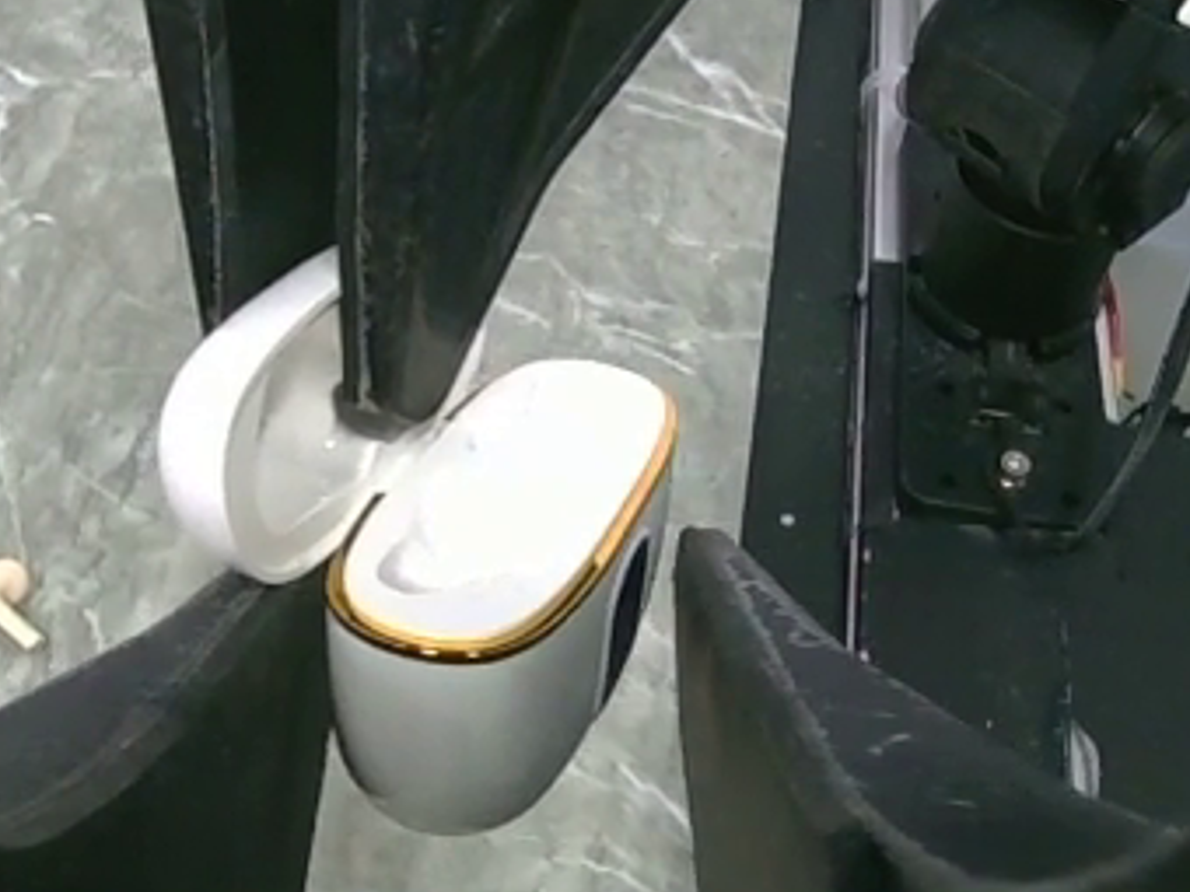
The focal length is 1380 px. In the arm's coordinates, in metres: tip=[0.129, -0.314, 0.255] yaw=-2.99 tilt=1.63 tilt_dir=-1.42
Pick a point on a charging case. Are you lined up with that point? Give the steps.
Charging case: at (491, 533)
Where the gripper would land if it went straight down: (508, 556)
Error right in the picture ≈ -0.001 m
Error up in the picture ≈ -0.013 m
Picture right, in the arm's axes = (cos(yaw), sin(yaw)) = (cos(-2.99), sin(-2.99)) = (-0.989, -0.151)
Picture up, in the arm's axes = (-sin(yaw), cos(yaw)) = (0.151, -0.989)
Move = error right × picture right + error up × picture up = -0.001 × (-0.989, -0.151) + (-0.013) × (0.151, -0.989) = (-0.001, 0.013) m
New position = tip + move = (0.129, -0.314) + (-0.001, 0.013) = (0.128, -0.301) m
Distance to move = √((-0.001)² + 0.013²) = 0.013 m
Lined up (within 0.02 m)? 0.013 < 0.02, so yes
